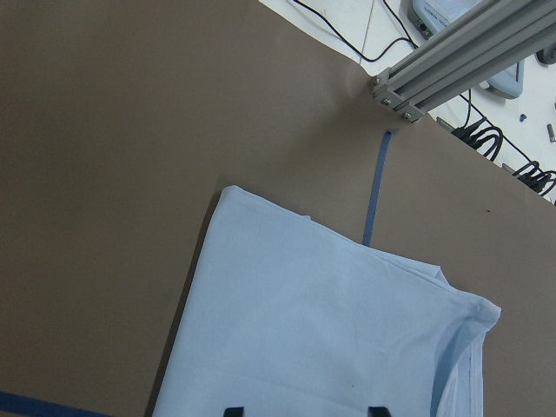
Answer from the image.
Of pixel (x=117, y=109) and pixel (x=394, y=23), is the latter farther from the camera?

yes

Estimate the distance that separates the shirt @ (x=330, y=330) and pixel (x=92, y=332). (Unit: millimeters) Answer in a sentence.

The shirt @ (x=330, y=330) and pixel (x=92, y=332) sit about 199 mm from each other.

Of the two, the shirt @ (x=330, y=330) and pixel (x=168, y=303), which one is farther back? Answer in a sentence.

Of the shirt @ (x=330, y=330) and pixel (x=168, y=303), the camera is farther from the shirt @ (x=330, y=330).

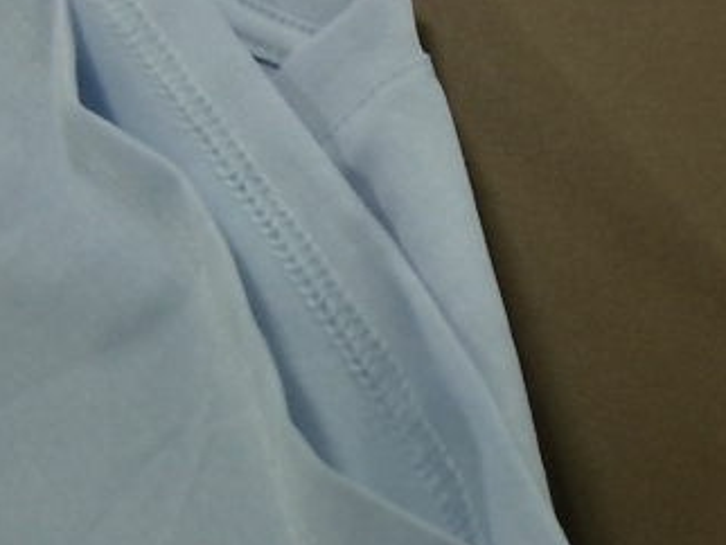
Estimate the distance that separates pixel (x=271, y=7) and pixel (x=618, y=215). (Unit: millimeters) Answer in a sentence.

Pixel (x=271, y=7) and pixel (x=618, y=215) sit about 83 mm from each other.

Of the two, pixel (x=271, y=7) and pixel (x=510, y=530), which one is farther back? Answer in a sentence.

Of pixel (x=271, y=7) and pixel (x=510, y=530), the camera is farther from pixel (x=271, y=7).

